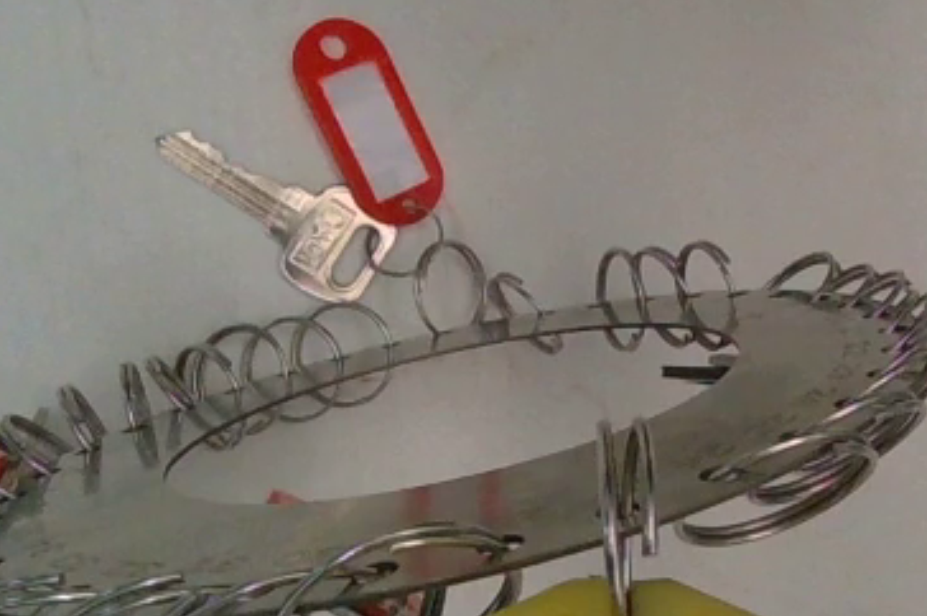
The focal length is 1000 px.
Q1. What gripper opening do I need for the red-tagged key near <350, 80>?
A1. ~2.0cm.

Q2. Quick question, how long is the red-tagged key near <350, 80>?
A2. ~4.8cm.

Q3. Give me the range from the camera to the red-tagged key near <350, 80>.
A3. ~22.2cm.

